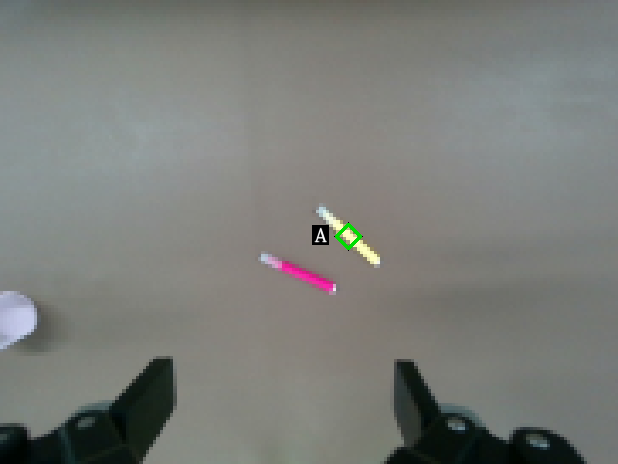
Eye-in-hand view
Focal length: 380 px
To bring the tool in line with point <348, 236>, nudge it right.
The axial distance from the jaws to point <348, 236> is 17.0 inches.
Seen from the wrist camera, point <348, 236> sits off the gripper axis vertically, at 0.2 inches up.
